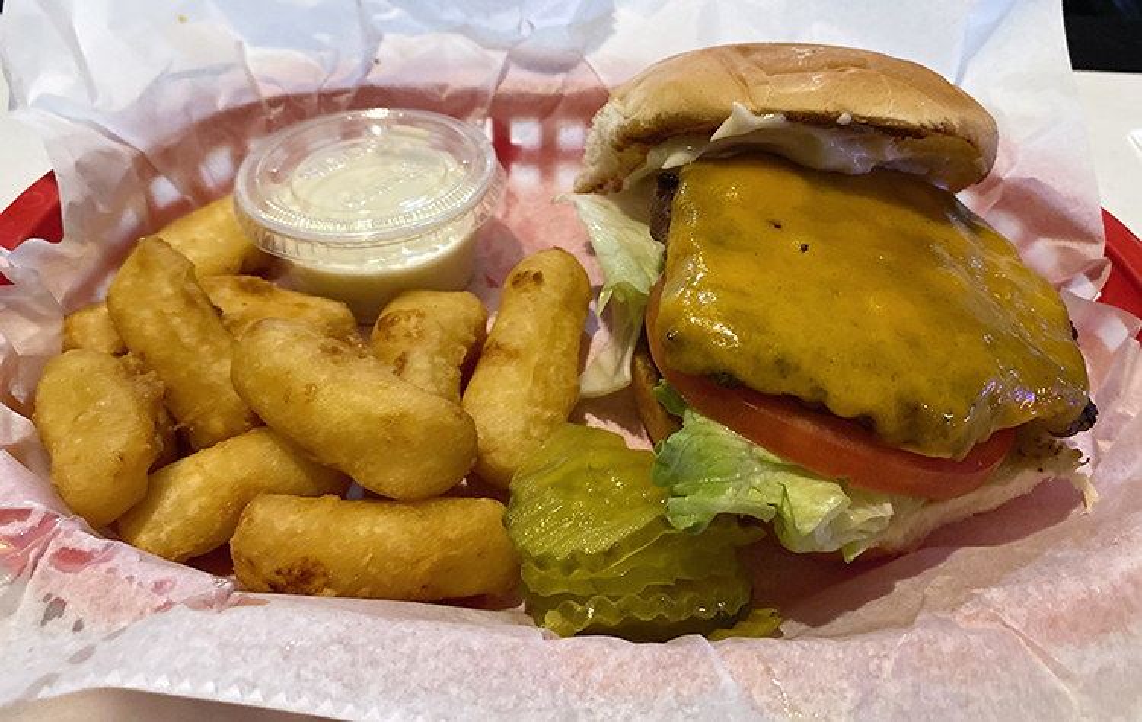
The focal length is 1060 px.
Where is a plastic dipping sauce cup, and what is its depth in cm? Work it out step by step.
Location: (372, 203)
Edge pixels: (235, 209), (503, 194)
Span in the image = √((503 − 235)² + (209 − 194)²) = 268 px
True span ≈ 7.9 cm
Distance = focal length × true span ÷ span in the image = 1060 × 7.9 ÷ 268 = 31.2 cm
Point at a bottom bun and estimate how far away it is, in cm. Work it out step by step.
Location: (934, 515)
Edge pixels: (641, 415), (1094, 501)
Span in the image = √((1094 − 641)² + (501 − 415)²) = 461 px
True span ≈ 10.8 cm
Distance = focal length × true span ÷ span in the image = 1060 × 10.8 ÷ 461 = 24.8 cm
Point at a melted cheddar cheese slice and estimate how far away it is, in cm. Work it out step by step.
Location: (862, 305)
Edge pixels: (670, 232), (1084, 384)
Span in the image = √((1084 − 670)² + (384 − 232)²) = 441 px
True span ≈ 9.6 cm
Distance = focal length × true span ÷ span in the image = 1060 × 9.6 ÷ 441 = 23.1 cm
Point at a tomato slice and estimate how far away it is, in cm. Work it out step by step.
Location: (829, 437)
Edge pixels: (652, 355), (978, 486)
Span in the image = √((978 − 652)² + (486 − 355)²) = 351 px
True span ≈ 7.5 cm
Distance = focal length × true span ÷ span in the image = 1060 × 7.5 ÷ 351 = 22.6 cm
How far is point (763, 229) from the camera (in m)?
0.241
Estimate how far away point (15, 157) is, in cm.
35.2
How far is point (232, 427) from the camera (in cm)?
25.0
